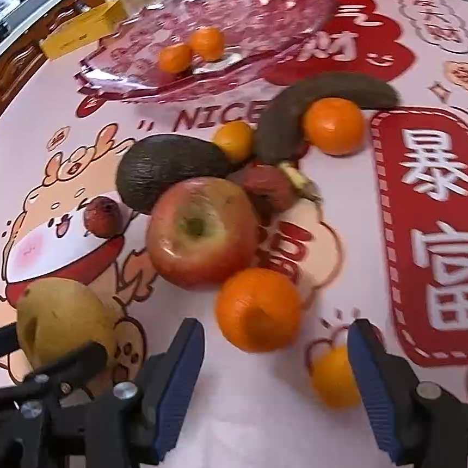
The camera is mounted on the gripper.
> Suppose the fruit at column 257, row 307 and the avocado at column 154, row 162 swapped spots. In the image, which side of the fruit at column 257, row 307 would the avocado then be on: left or right?
A. right
B. left
A.
> Drag the avocado horizontally toward the nearest side edge of the frame. Which of its sides is at the back, right or left?
A. left
B. right
B.
> Trimming the image from the bottom edge upward, which of the fruit at column 257, row 307 or the avocado stays visible longer?
A. the fruit
B. the avocado
B.
